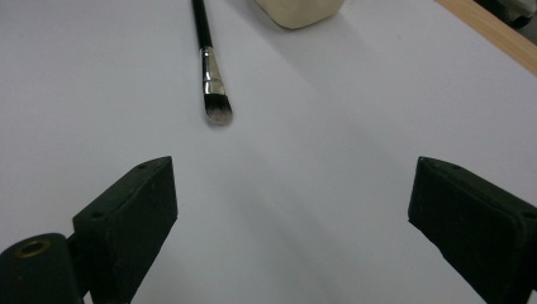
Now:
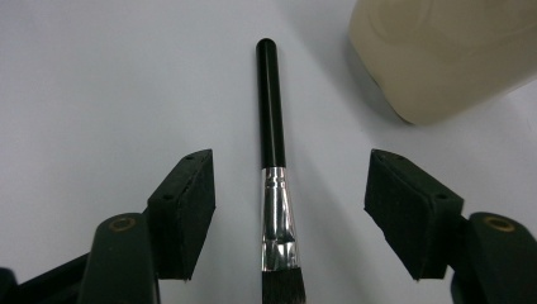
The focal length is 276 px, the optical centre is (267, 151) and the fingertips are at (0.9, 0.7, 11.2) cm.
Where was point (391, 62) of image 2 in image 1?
out of view
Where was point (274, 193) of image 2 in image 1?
[207, 59]
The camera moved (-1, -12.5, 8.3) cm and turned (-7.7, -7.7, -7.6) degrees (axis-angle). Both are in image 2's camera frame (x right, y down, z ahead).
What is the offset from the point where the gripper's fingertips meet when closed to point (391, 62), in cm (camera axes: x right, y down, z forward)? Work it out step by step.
Same point in image 1: out of view, so can't triangulate
Depth by eye ≈ 13.4 cm
Right of the camera = (x − centre x) × depth ÷ focal length = (391 − 267) × 13.4 ÷ 276 = 6.0 cm
Down from the camera = (y − centre y) × depth ÷ focal length = (62 − 151) × 13.4 ÷ 276 = -4.3 cm
Offset = (right, down, depth) − fingertips = (6.0, -4.3, 13.4) − (0.9, 0.7, 11.2) = (5.1, -5.0, 2.2) cm
Would the fingertips close on that exact spot? no
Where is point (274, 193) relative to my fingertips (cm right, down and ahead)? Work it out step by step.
Same point in image 1: (207, 59)
Lens distortion: small
Without the rotation = (207, 59) rotated by (7.7, 7.7, 7.6) degrees = (258, 13)
Parallax in y = 13 − 193 = -180 px
Pixels from centre = 13 − 151 = -138 px
Depth = (focal length × move down − pixels from centre × move ahead) ÷ parallax = (276 × (-12.5) − (-138) × 8.3) ÷ (-180) = (-3450 − (-1145.4)) ÷ (-180) = -2304.6 ÷ (-180) = 12.8 cm
Right of the camera = (x − centre x) × depth ÷ focal length = (274 − 267) × 12.8 ÷ 276 = 0.3 cm
Down from the camera = (y − centre y) × depth ÷ focal length = (193 − 151) × 12.8 ÷ 276 = 1.9 cm
Offset = (right, down, depth) − fingertips = (0.3, 1.9, 12.8) − (0.9, 0.7, 11.2) = (-0.6, 1.2, 1.6) cm
Would the fingertips close on that exact spot? maybe
